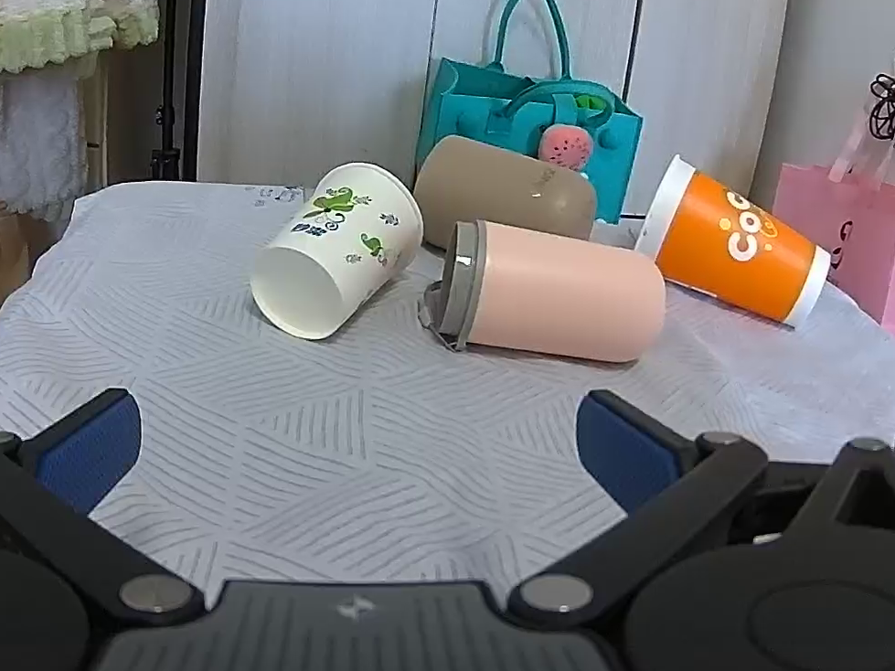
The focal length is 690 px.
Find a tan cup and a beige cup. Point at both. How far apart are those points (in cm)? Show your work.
Tan cup: at (467, 181), depth ≈ 42.3 cm
Beige cup: at (513, 288), depth ≈ 32.2 cm
Gap in the image plane ≈ 6.0 cm
Depth gap = 42.3 − 32.2 = 10.1 cm
Distance = √(gap in the image plane² + depth gap²) = √(6.0² + 10.1²) = 11.7 cm
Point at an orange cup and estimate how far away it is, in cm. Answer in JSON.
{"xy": [716, 243], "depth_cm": 41.3}
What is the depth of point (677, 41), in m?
1.07
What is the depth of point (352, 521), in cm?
22.2
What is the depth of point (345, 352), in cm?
33.2
